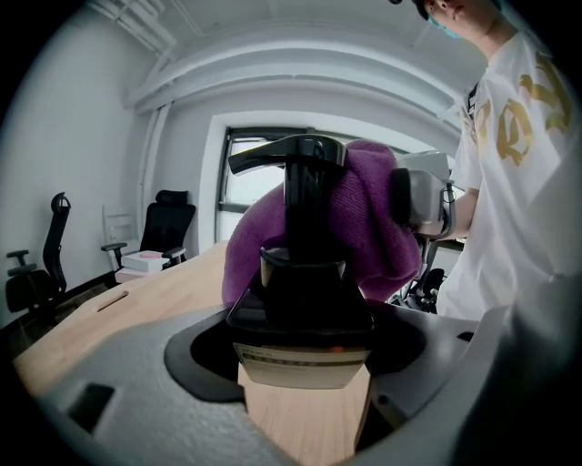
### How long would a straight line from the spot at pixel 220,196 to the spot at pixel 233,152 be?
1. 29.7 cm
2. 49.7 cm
2

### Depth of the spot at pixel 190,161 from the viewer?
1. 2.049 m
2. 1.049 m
2

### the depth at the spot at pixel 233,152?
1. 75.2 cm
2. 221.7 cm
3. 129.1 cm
3

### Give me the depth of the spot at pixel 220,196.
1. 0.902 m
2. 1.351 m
2

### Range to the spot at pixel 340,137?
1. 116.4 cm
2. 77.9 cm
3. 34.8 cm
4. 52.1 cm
1

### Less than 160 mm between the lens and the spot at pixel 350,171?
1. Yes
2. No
1

